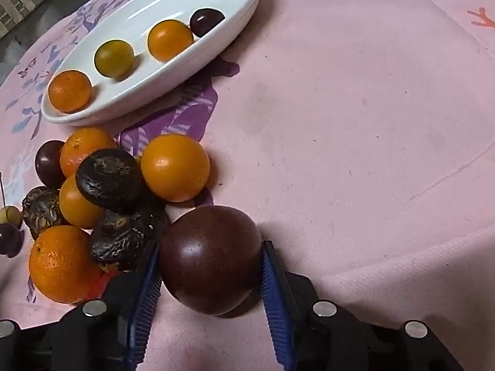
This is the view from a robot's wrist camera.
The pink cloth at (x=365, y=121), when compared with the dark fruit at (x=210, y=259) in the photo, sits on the right.
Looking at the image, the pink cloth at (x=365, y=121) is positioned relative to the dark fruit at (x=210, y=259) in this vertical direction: up.
